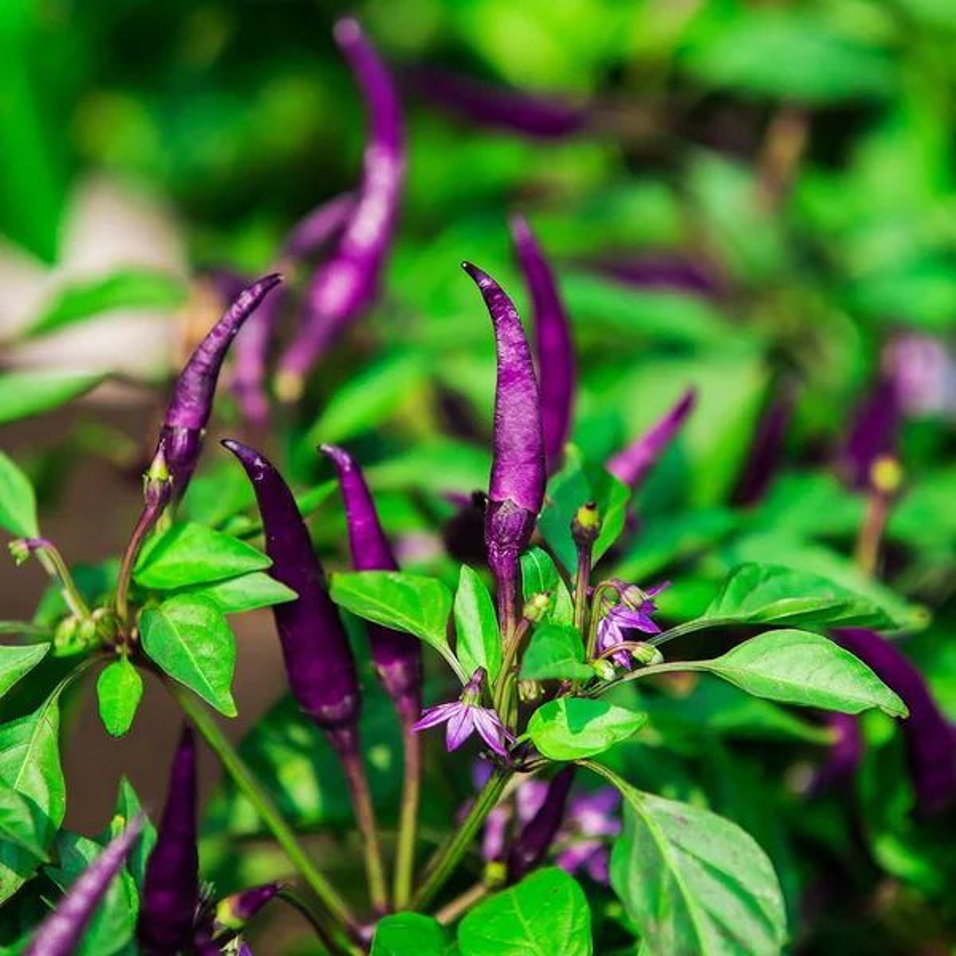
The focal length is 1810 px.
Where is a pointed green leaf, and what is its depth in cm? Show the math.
Position in the image: (195, 558)
Edges: (136, 563), (268, 558)
Size in the image = sqrt((268 - 136)^2 + (563 - 558)^2) = 132 px
Real size: about 2.4 cm
Distance = focal length * real size / size in the image = 1810 * 2.4 / 132 = 32.9 cm
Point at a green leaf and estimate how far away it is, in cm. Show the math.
Position in the image: (800, 673)
Edges: (647, 669), (902, 701)
Size in the image = sqrt((902 - 647)^2 + (701 - 669)^2) = 257 px
Real size: about 4.4 cm
Distance = focal length * real size / size in the image = 1810 * 4.4 / 257 = 31.0 cm
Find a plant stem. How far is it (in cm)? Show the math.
Position in the image: (263, 805)
Edges: (171, 681), (356, 932)
Size in the image = sqrt((356 - 171)^2 + (932 - 681)^2) = 312 px
Real size: about 5.9 cm
Distance = focal length * real size / size in the image = 1810 * 5.9 / 312 = 34.2 cm
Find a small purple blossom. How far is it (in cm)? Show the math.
Position in the image: (467, 719)
Edges: (423, 711), (513, 738)
Size in the image = sqrt((513 - 423)^2 + (738 - 711)^2) = 94 px
Real size: about 1.6 cm
Distance = focal length * real size / size in the image = 1810 * 1.6 / 94 = 30.8 cm
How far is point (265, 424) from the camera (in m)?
0.473
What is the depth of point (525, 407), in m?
0.313
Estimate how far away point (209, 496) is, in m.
0.390
